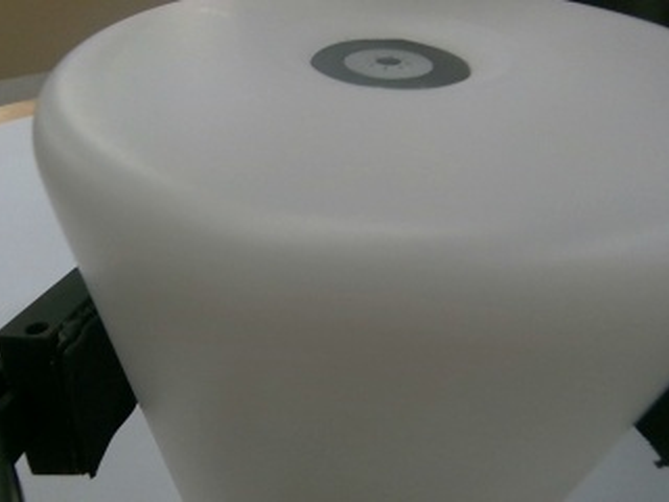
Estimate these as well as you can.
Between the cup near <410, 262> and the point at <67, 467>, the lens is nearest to the cup near <410, 262>.
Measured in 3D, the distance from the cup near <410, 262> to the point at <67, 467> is 2.6 in.
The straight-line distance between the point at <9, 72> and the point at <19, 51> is 2.7 in.
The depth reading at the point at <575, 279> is 1.8 in.
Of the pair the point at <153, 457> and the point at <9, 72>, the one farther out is the point at <9, 72>.
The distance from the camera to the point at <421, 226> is 1.8 in.
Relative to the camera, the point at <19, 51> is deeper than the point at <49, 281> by 40.9 in.
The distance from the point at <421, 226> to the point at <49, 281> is 9.1 in.
